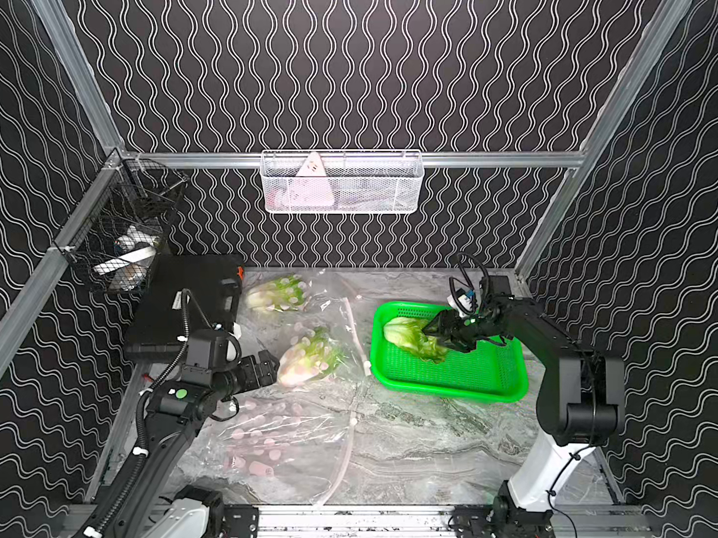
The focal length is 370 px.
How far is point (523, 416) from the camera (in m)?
0.914
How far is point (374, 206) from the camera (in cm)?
92.4
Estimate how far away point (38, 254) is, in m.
0.691
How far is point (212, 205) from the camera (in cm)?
108.2
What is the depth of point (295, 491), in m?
0.808
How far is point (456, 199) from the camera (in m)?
1.072
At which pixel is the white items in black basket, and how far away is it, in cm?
(130, 263), 73.7 cm
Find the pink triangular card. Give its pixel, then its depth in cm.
(302, 193), 89.3 cm
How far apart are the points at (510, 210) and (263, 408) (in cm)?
90.1
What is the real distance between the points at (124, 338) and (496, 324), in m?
0.915
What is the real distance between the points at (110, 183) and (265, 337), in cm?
54.5
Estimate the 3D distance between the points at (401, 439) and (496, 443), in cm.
22.3
